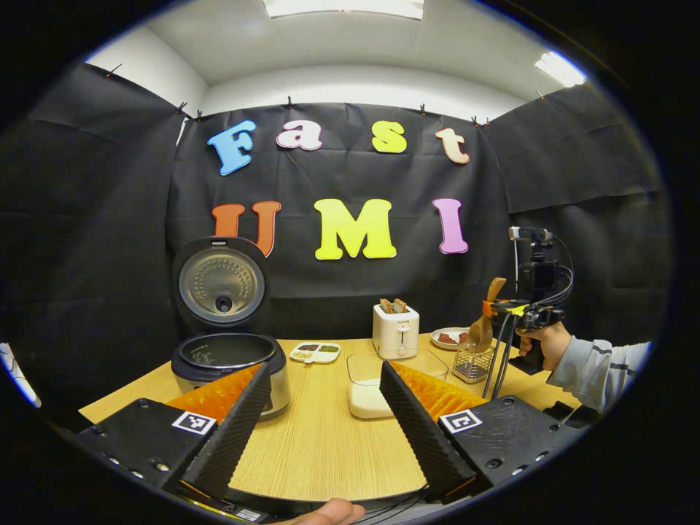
(1) Need the farther of the small divided dish seen at x=314, y=352 and pixel x=464, y=227 from the camera.
Solution: pixel x=464, y=227
(2) Is pixel x=288, y=296 less than 2000 millimeters away from where the picture was taken?
Solution: Yes.
(3) Report the depth value at the white toaster seen at x=396, y=332. Report lengths in mm. Number only.
Solution: 629
(4) Taking depth into account, what's the distance between the small divided dish seen at x=314, y=352 and the white toaster seen at x=396, y=332, in mm? Number only.
Solution: 273
(5) camera to pixel x=398, y=264 distance pls
Report lengths in mm. Number only.
Solution: 961
